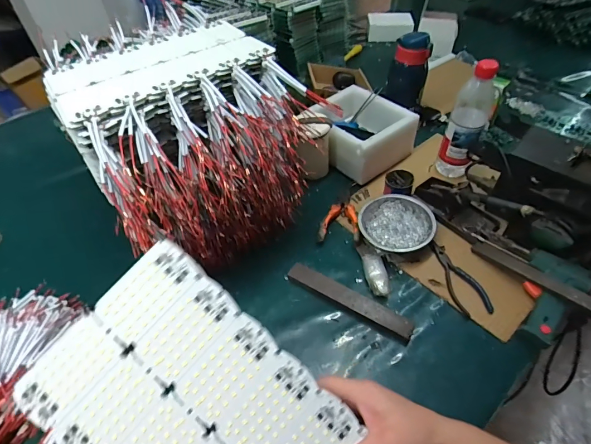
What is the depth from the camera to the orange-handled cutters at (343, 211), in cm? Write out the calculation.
Opposite edges: (349, 197), (319, 242)
Real span across the line of sight ≈ 10.5 cm
Span in pixels = √((349 − 319)² + (242 − 197)²) = 54 px
Focal length ≈ 360 px
Distance = focal length × real span ÷ span in pixels = 360 × 10.5 ÷ 54 = 70.0 cm
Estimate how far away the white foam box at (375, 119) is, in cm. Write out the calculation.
Opposite edges: (360, 87), (361, 185)
Real span across the line of sight ≈ 21.8 cm
Span in pixels = √((361 − 360)² + (185 − 87)²) = 98 px
Distance = focal length × real span ÷ span in pixels = 360 × 21.8 ÷ 98 = 80.1 cm
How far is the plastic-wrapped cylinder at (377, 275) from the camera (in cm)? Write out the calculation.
Opposite edges: (370, 253), (381, 297)
Real span across the line of sight ≈ 7.5 cm
Span in pixels = √((381 − 370)² + (297 − 253)²) = 45 px
Distance = focal length × real span ÷ span in pixels = 360 × 7.5 ÷ 45 = 60.0 cm
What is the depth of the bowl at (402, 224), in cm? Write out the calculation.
Opposite edges: (358, 224), (436, 224)
Real span across the line of sight ≈ 14.4 cm
Span in pixels = 436 − 358 = 78 px
Distance = focal length × real span ÷ span in pixels = 360 × 14.4 ÷ 78 = 66.5 cm
